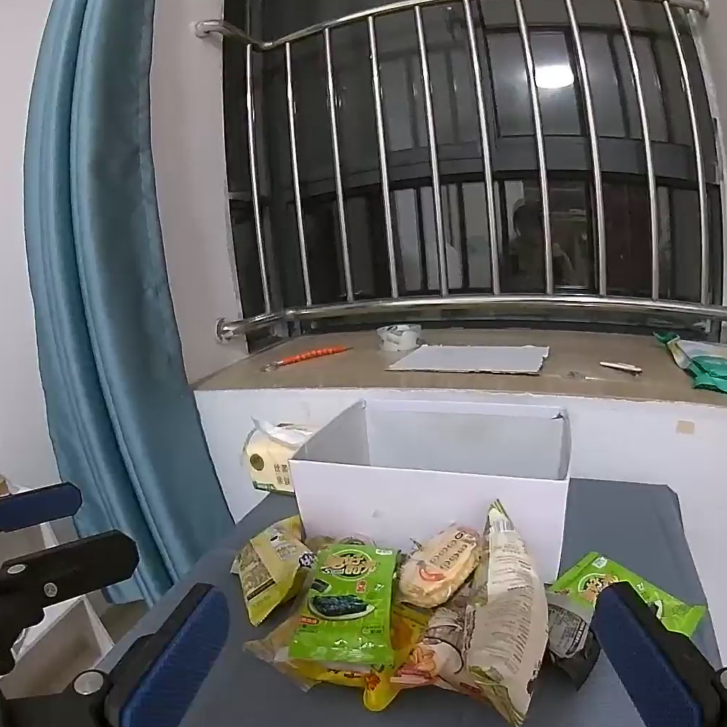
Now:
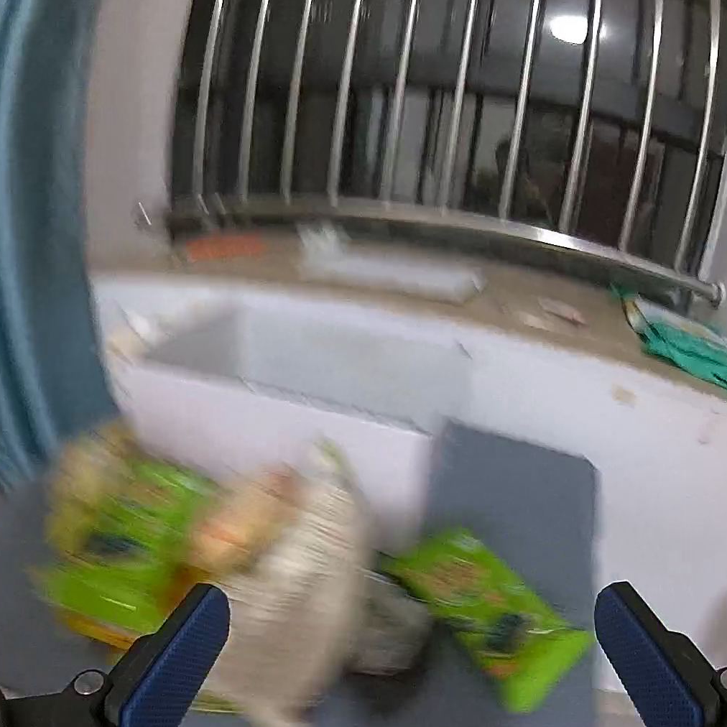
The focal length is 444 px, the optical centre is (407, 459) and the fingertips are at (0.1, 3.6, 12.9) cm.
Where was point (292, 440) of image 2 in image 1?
[452, 504]
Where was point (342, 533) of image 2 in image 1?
[528, 563]
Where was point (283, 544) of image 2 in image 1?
[490, 576]
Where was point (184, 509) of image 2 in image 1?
[381, 567]
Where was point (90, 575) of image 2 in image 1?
[320, 629]
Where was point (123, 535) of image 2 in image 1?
[337, 594]
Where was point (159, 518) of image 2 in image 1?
[361, 577]
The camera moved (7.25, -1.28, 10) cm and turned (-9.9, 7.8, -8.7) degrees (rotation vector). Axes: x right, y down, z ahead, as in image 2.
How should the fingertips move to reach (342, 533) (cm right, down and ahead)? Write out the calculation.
In image 1: (528, 563)
Lens distortion: small
Without the rotation = (528, 563) rotated by (9.9, -7.8, 8.7) degrees = (452, 495)
Disparity in x = 452 − 342 = 110 px
Pixels from centre = 452 − 407 = 45 px
Depth = (focal length × move right − pixels from centre × move ahead) / disparity = (444 × 7.25 − 45 × 10) / 110 = (3219 − 450) / 110 = 2769 / 110 = 25.2 cm
Right of the camera = (x − centre x) × depth / focal length = (342 − 407) × 25.2 / 444 = -3.7 cm
Down from the camera = (y − centre y) × depth / focal length = (533 − 459) × 25.2 / 444 = 4.2 cm
From the fingertips = (right, down, depth) − fingertips = (-3.7, 4.2, 25.2) − (0.1, 3.6, 12.9) = (-3.8, 0.6, 12.3) cm
Would closing now pinch that exact spot? no
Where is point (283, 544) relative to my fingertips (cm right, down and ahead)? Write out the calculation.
In image 1: (490, 576)
Lens distortion: small
Without the rotation = (490, 576) rotated by (9.9, -7.8, 8.7) degrees = (415, 502)
Disparity in x = 415 − 283 = 132 px
Pixels from centre = 415 − 407 = 8 px
Depth = (focal length × move right − pixels from centre × move ahead) / disparity = (444 × 7.25 − 8 × 10) / 132 = (3219 − 80) / 132 = 3139 / 132 = 23.8 cm
Right of the camera ≈ -6.9 cm
Down from the camera ≈ 4.8 cm
From the fingertips = (right, down, depth) − fingertips = (-6.9, 4.8, 23.8) − (0.1, 3.6, 12.9) = (-7.0, 1.2, 10.9) cm
Would closing now pinch that exact spot? no
